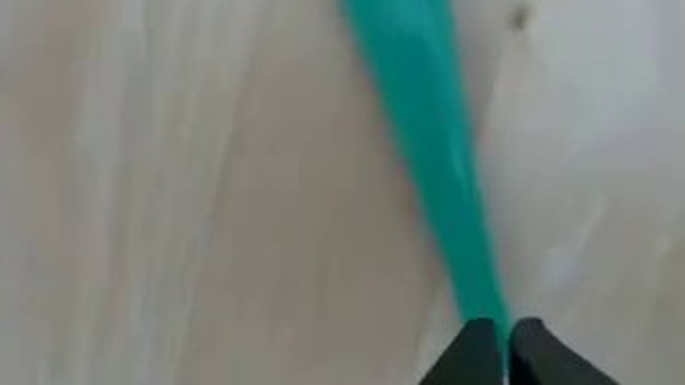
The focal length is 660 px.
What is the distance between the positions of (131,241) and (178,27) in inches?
1.69

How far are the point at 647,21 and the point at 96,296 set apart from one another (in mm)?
124

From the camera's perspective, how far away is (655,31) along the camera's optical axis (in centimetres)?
12.7

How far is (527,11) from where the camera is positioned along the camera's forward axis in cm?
12.8

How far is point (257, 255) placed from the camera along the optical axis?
0.447ft

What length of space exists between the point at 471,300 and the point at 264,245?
0.044 m

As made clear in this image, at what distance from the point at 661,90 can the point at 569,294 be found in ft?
0.152

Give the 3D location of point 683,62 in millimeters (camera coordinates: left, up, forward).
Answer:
(-70, 27, 127)

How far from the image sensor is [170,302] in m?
0.138

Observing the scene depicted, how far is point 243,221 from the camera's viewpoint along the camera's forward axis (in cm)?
13.6

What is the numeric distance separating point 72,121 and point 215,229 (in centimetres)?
3.4

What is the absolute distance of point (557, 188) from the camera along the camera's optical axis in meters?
0.132

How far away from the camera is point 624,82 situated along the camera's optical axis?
128 mm

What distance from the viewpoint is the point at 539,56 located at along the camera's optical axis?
0.423ft

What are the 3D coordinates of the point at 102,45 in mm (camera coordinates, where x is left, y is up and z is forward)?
(45, 28, 133)

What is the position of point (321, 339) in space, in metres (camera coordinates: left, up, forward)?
(0.004, -0.031, 0.138)

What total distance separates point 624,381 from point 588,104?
0.061 metres

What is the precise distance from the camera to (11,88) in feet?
0.443
